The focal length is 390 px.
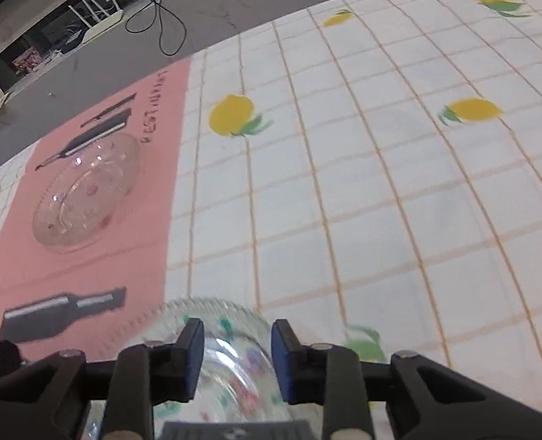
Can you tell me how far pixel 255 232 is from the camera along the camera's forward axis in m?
0.271

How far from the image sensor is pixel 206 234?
0.945 ft

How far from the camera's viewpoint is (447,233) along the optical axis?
216mm

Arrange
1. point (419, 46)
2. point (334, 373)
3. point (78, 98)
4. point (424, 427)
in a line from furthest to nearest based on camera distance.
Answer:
point (78, 98) > point (419, 46) > point (334, 373) > point (424, 427)

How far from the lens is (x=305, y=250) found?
0.810ft

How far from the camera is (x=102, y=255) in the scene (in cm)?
32.0

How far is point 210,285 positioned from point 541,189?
230 millimetres

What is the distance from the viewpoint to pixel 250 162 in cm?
31.9

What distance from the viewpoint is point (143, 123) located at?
0.433 m

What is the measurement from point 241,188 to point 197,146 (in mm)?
88

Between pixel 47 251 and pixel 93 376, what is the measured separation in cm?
33.9

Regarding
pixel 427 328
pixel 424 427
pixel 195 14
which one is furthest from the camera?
pixel 195 14

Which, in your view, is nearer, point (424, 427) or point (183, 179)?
point (424, 427)

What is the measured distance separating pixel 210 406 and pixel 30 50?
2001 mm

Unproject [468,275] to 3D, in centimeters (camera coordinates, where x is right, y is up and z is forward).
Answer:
(11.1, -3.0, 19.6)

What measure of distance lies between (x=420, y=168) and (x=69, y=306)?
29.9 cm

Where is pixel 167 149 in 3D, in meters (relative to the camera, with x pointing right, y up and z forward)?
(-0.103, 0.072, 0.380)

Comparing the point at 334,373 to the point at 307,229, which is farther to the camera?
the point at 307,229

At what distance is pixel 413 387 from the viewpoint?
72mm

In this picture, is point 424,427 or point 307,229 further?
point 307,229

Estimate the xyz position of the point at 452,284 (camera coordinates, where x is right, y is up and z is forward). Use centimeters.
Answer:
(10.1, -3.4, 19.7)

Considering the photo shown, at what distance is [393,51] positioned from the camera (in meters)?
0.345

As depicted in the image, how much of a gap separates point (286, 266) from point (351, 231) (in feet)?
0.153
